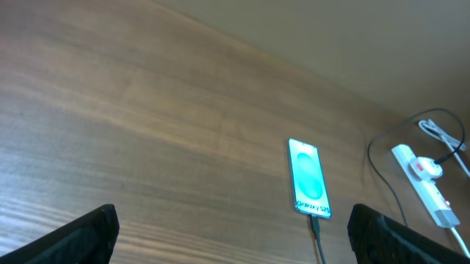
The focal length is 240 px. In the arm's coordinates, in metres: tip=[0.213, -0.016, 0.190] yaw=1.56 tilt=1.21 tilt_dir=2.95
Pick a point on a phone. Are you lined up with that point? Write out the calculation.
Phone: at (311, 193)
Where the gripper would land if lowered vertically: below the image
Gap right in the image ≈ 0.232 m
Gap up in the image ≈ 0.148 m
Image right, in the arm's axes = (cos(yaw), sin(yaw)) = (cos(1.56), sin(1.56)) = (0.011, 1.000)
Image up, in the arm's axes = (-sin(yaw), cos(yaw)) = (-1.000, 0.011)
Move = gap right × image right + gap up × image up = 0.232 × (0.011, 1.000) + 0.148 × (-1.000, 0.011) = (-0.145, 0.234) m
Target = tip + move = (0.213, -0.016) + (-0.145, 0.234) = (0.068, 0.218) m
Distance to move = √((-0.145)² + 0.234²) = 0.275 m
Lined up (within 0.02 m)? 0.275 ≥ 0.02, so no
